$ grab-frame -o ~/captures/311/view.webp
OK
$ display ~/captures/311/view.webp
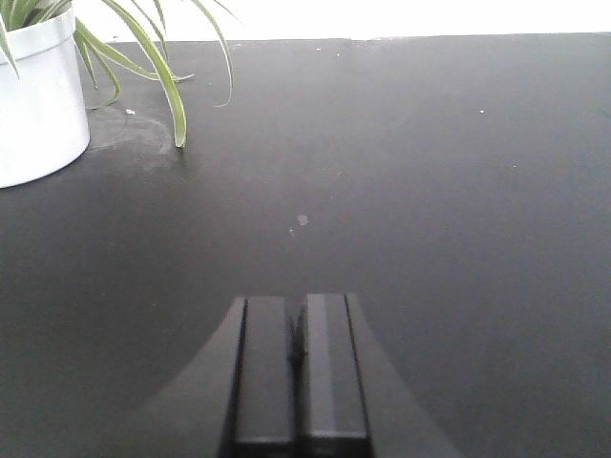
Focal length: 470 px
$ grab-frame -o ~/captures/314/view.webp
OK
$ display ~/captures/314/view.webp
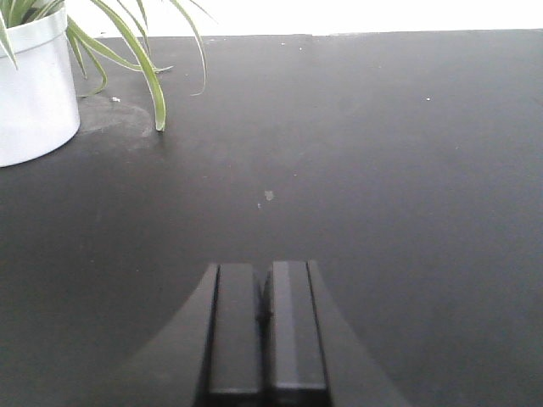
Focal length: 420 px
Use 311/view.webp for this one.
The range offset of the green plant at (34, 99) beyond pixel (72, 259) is 5.6 cm.
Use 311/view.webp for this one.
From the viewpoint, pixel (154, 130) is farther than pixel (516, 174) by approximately 9.1 cm.
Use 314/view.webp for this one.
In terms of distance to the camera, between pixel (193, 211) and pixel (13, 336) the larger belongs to pixel (193, 211).
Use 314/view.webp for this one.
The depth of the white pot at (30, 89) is 39.0 cm.
